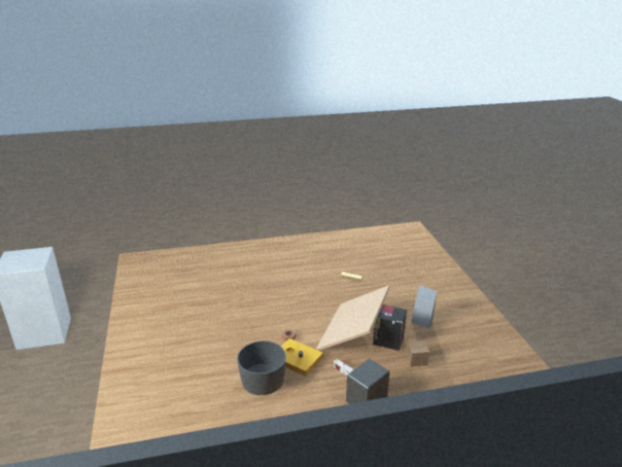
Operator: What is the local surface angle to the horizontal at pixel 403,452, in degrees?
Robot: 90
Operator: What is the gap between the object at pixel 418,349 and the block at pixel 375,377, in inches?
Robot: 4
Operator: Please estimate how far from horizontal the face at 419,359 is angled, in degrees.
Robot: 90
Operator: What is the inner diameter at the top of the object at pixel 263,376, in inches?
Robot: 3
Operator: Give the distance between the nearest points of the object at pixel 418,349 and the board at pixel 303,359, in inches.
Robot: 7
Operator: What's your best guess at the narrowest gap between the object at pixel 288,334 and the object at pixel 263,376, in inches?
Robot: 3
